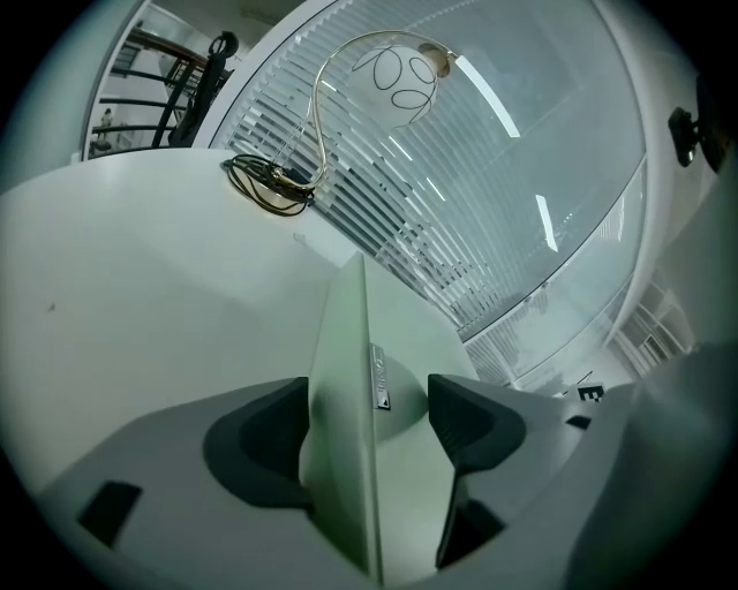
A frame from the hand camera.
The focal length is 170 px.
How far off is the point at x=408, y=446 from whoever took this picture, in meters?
Somewhere near 0.063 meters.
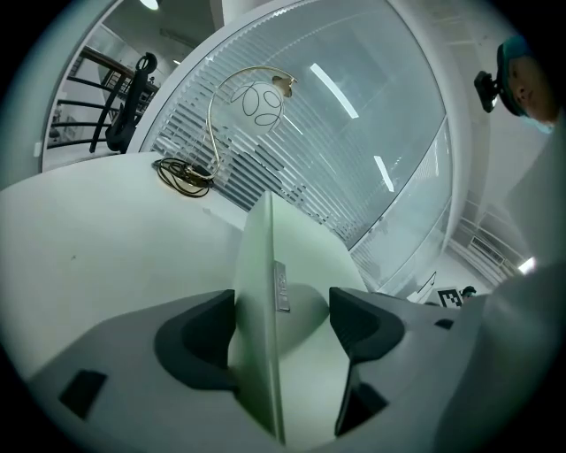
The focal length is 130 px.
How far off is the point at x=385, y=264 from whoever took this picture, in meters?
Somewhere near 0.970 meters.
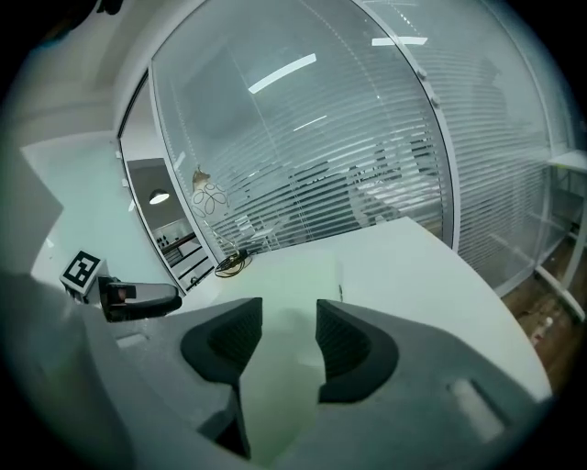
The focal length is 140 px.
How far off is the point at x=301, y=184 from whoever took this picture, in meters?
Somewhere near 0.429 meters.
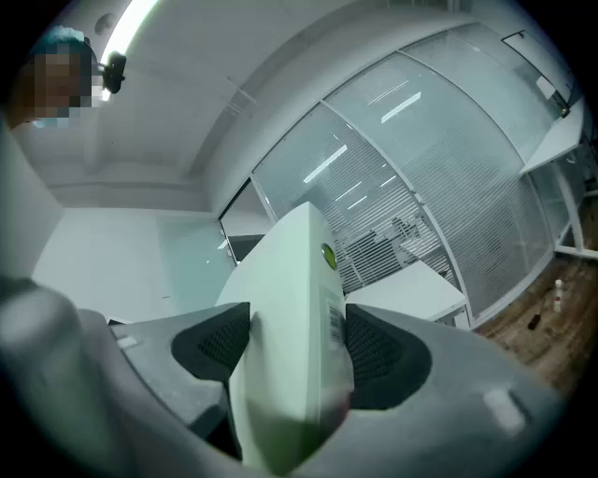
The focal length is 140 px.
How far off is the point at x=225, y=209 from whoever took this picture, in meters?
Somewhere near 1.773 meters.
